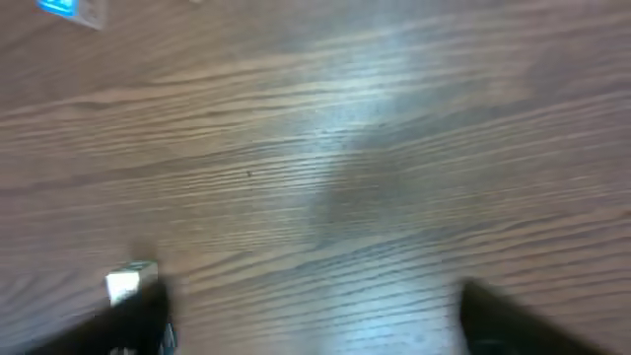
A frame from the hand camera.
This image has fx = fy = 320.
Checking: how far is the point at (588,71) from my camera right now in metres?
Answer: Around 0.234 metres.
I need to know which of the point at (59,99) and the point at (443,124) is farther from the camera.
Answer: The point at (59,99), I'd say.
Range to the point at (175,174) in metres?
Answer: About 0.297 metres from the camera.
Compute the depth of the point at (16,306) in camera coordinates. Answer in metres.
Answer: Somewhere near 0.345 metres.
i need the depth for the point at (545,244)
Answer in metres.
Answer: Its depth is about 0.253 metres.
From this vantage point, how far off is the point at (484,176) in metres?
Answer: I'd estimate 0.254 metres.
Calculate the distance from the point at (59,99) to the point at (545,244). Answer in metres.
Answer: Close to 0.453 metres.
